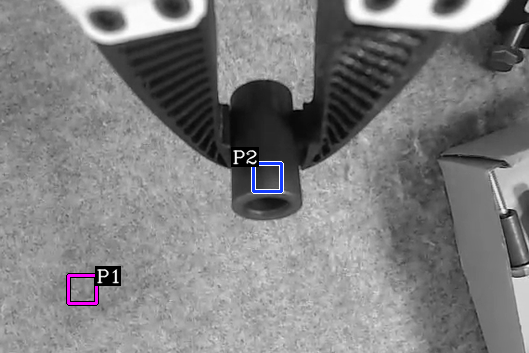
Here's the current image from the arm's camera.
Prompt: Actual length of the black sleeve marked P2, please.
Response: ~4 cm

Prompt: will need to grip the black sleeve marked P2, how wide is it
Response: ~2 cm

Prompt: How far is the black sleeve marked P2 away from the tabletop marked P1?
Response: ~20 cm

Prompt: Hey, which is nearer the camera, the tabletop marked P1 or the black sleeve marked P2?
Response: the black sleeve

